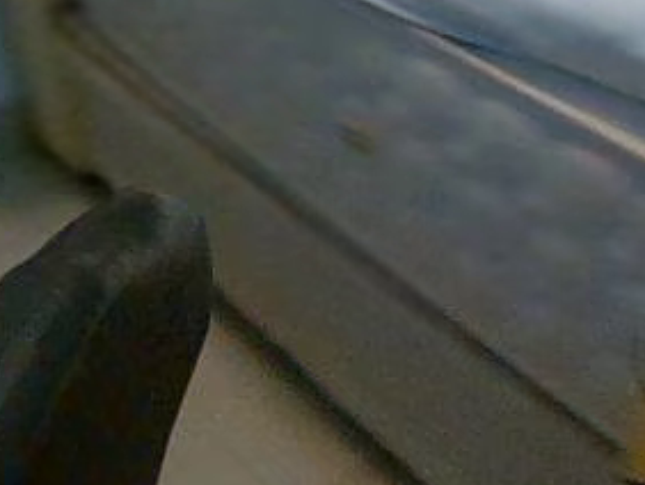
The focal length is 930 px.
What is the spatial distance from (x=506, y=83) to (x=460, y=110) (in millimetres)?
45

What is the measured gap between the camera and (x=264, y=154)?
0.789m

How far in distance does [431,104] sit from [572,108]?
11.0 cm

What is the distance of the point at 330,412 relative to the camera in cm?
93.3

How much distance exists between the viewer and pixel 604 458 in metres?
0.588

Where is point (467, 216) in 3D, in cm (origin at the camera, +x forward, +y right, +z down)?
(59.7, 9.5, -1.7)

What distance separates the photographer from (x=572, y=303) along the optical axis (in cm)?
54.9

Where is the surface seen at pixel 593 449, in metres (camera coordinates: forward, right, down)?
(0.594, 0.175, 0.133)

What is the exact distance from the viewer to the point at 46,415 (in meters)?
0.068

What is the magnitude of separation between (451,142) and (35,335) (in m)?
0.526

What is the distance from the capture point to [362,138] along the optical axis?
0.656 meters

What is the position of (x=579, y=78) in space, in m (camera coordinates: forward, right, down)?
(0.504, 0.145, -0.092)

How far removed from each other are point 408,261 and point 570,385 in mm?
152

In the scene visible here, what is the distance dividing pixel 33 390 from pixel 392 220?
607 millimetres

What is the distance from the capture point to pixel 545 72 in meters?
0.518

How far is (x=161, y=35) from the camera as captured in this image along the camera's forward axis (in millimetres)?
870

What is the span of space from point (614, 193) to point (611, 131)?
34 millimetres

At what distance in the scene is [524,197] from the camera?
1.795 feet
